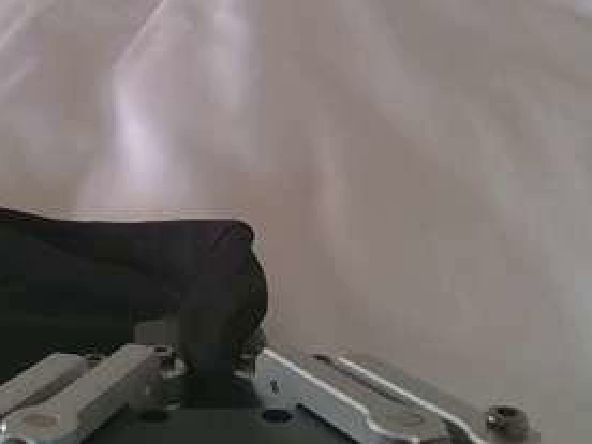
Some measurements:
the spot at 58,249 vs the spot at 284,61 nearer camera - the spot at 58,249
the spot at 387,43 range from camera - 0.375 m
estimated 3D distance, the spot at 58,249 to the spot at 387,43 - 0.185 m
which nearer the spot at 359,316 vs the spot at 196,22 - the spot at 359,316
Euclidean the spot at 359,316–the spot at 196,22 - 0.199 m
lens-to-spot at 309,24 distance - 0.385 m
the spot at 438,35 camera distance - 0.382 m
